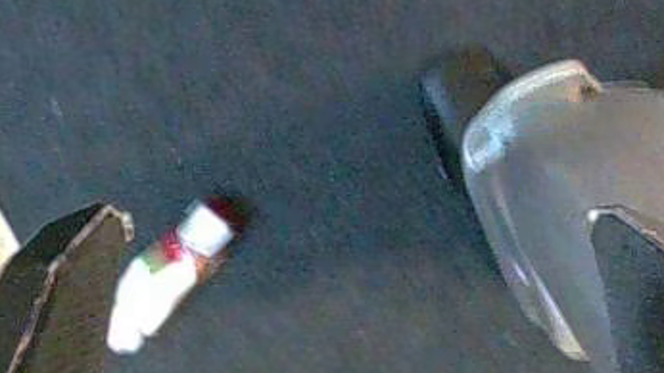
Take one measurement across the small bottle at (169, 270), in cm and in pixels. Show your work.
Real span ≈ 5.0 cm
Endpoints: (147, 248), (189, 291)
Span in the image = sqrt((189 - 147)^2 + (291 - 248)^2) = 60 px
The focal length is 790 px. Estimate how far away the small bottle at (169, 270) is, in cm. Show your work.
Depth = focal length * real span / span in the image = 790 * 5.0 / 60 = 65.8 cm
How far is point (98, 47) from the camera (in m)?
0.66
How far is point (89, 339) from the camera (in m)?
0.10
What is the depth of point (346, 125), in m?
0.63
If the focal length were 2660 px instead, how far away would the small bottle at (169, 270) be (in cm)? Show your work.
Depth = focal length * real span / span in the image = 2660 * 5.0 / 60 = 221.7 cm
